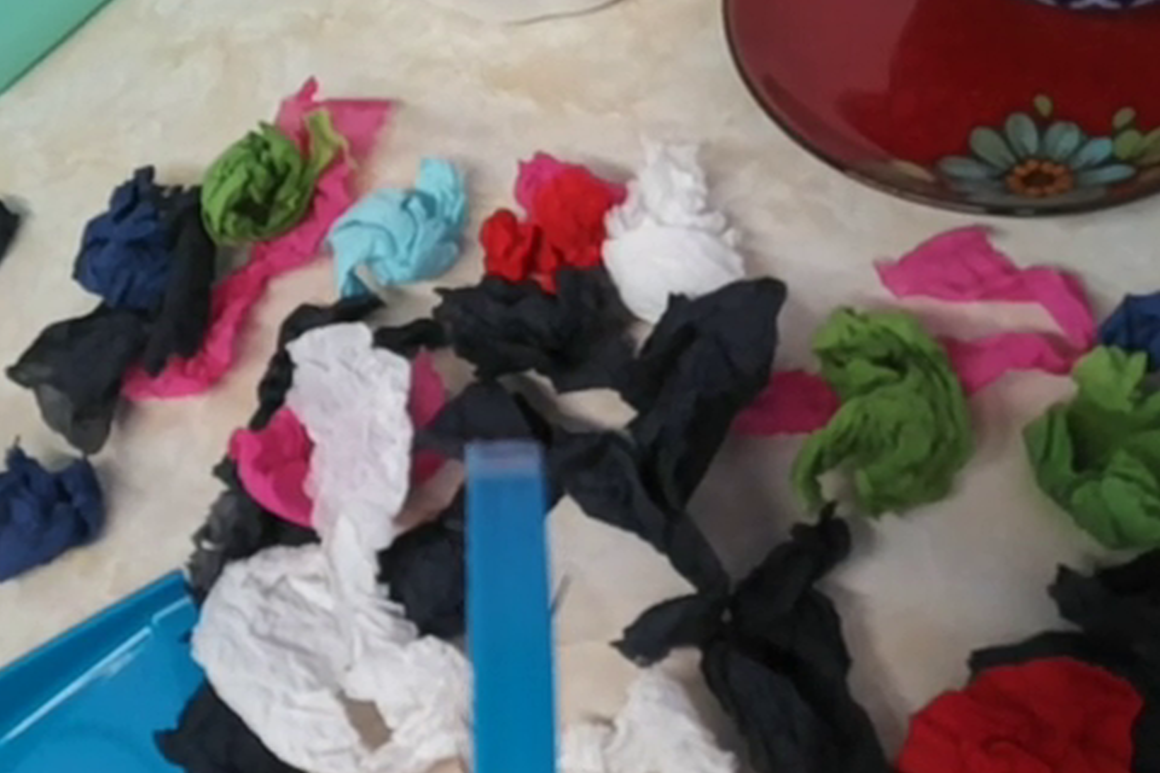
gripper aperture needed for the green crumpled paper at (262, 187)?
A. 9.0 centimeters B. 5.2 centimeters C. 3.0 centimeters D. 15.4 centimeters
C
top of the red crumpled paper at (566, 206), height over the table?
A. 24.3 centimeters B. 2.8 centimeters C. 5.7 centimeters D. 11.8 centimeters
B
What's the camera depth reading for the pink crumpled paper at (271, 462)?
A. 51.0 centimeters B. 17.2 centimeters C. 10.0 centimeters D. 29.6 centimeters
D
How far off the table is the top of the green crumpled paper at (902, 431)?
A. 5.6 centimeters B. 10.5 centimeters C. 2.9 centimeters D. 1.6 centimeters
C
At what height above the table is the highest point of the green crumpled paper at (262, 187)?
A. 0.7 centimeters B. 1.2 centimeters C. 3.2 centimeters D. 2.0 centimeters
C
